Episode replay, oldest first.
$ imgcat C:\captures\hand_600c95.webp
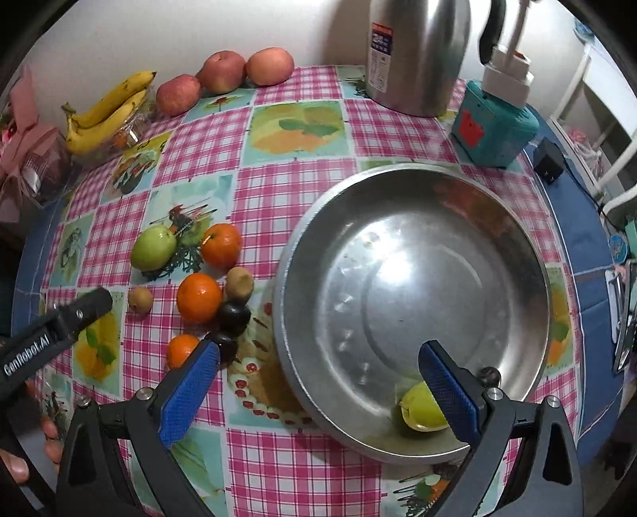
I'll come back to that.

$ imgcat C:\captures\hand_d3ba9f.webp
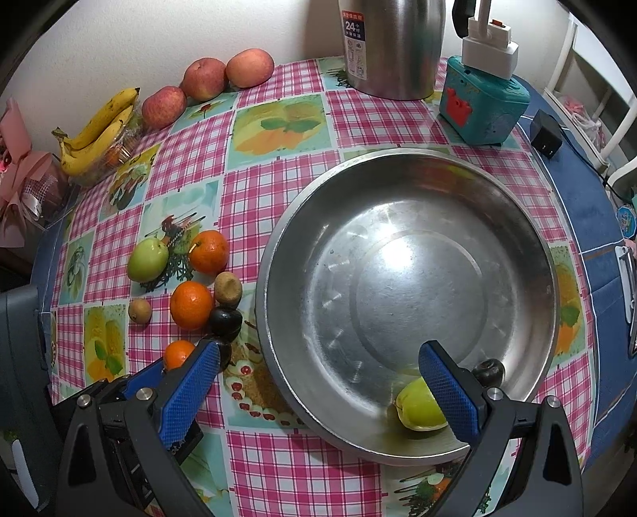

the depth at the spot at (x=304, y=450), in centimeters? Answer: 15.3
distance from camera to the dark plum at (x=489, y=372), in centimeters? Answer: 13.1
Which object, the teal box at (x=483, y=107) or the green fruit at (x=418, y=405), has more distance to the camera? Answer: teal box
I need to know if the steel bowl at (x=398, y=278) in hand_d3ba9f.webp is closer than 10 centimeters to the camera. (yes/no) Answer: No
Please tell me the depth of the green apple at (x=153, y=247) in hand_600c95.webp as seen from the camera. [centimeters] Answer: 18.2
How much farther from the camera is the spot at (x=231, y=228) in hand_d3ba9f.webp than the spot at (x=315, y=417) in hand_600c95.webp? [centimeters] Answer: 8.0
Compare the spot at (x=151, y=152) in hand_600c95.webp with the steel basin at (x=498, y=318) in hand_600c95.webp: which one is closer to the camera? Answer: steel basin at (x=498, y=318) in hand_600c95.webp
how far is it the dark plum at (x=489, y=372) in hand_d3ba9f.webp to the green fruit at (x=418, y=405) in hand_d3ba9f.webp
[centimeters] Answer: 6.3
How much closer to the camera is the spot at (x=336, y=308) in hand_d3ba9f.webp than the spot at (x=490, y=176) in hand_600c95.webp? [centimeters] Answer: 3.9
